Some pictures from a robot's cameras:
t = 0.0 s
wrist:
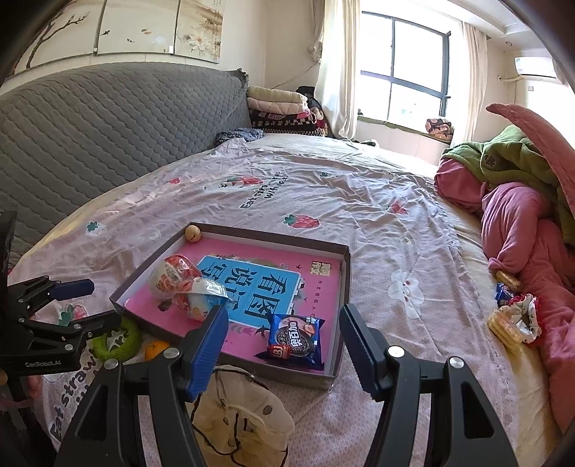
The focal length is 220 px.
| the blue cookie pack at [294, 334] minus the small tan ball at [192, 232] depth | -16.9 centimetres |
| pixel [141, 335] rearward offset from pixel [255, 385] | 7.2 centimetres |
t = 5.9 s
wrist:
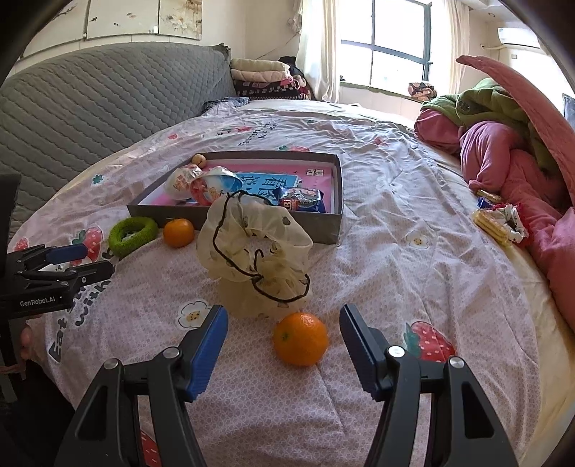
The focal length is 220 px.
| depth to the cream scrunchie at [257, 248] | 18.6 centimetres |
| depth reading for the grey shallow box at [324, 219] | 22.5 centimetres |
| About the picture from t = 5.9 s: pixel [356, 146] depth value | 52.2 centimetres |
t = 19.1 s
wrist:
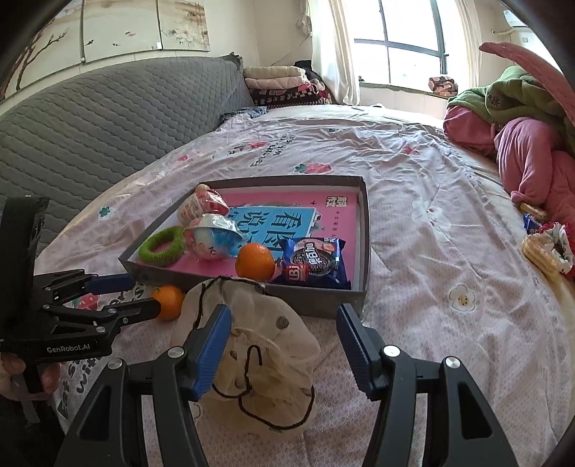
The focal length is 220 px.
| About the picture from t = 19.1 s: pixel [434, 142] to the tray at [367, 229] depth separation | 26.4 centimetres |
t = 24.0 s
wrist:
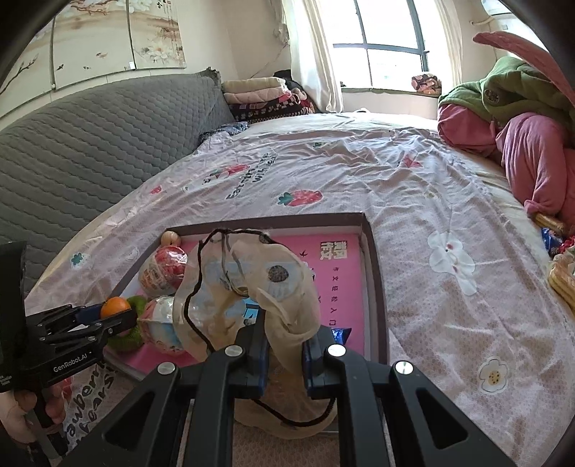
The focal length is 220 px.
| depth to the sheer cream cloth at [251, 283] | 10.1 centimetres |
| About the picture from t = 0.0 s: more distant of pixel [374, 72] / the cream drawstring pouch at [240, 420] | Pixel [374, 72] |
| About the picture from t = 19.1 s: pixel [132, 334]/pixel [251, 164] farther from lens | Pixel [251, 164] |
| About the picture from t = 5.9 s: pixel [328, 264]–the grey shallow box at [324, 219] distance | 4.7 centimetres |
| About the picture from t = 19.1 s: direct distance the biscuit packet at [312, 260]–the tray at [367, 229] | 7.5 centimetres |
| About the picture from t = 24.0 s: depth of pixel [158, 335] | 14.3 centimetres |
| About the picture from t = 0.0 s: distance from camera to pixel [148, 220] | 43.9 centimetres |
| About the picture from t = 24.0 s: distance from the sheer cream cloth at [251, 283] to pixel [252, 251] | 1.6 centimetres |
